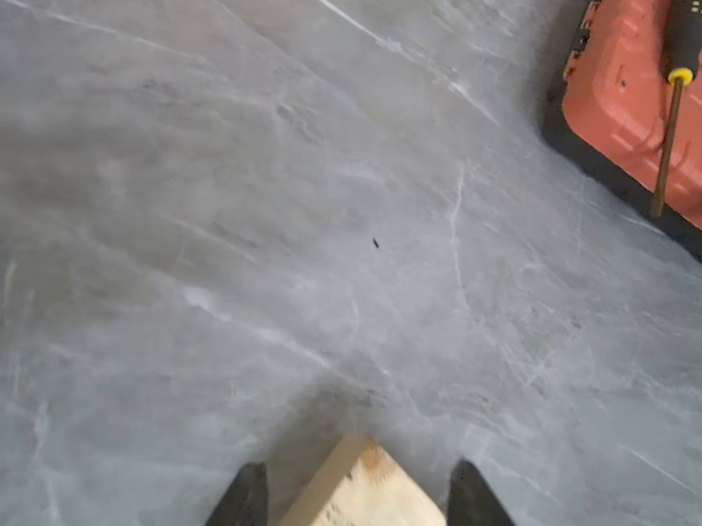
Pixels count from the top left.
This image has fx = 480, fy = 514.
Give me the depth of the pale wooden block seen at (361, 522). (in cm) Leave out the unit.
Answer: 19.1
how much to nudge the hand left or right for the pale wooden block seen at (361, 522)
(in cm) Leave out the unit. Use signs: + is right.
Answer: 0.2
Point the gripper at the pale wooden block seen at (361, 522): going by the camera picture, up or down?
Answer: down
